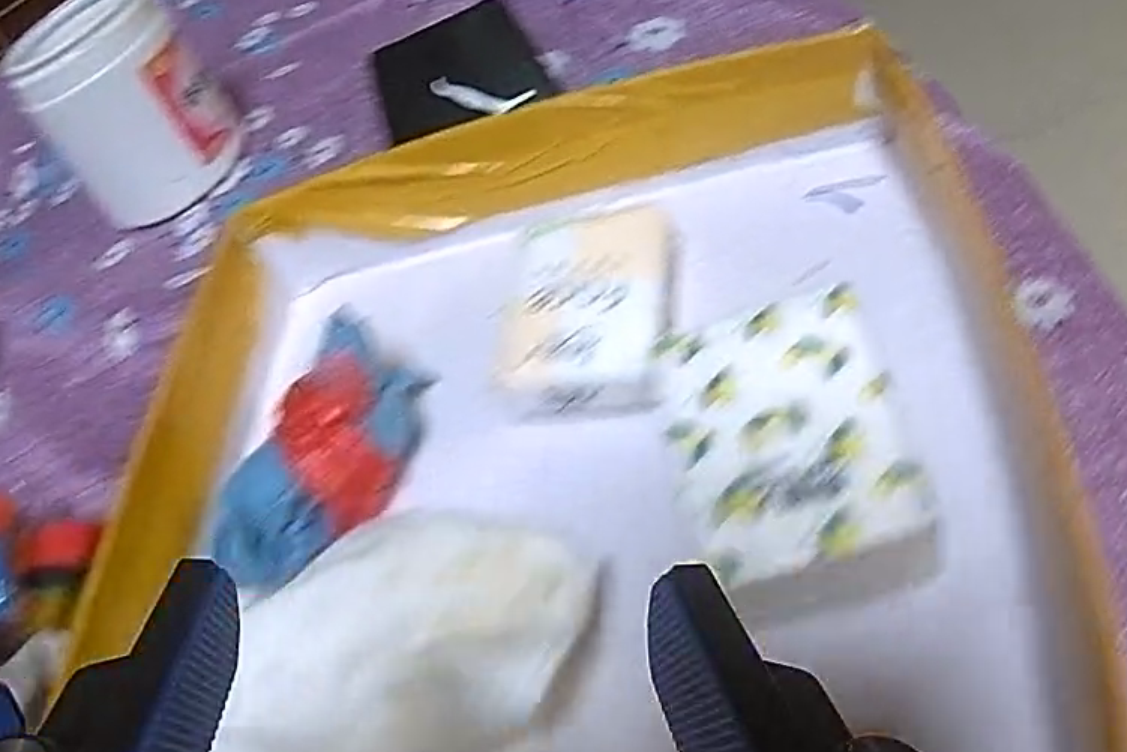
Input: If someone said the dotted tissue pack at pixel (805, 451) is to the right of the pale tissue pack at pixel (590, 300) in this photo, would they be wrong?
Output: No
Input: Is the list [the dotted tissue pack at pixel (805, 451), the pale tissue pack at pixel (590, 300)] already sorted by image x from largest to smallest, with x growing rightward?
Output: Yes
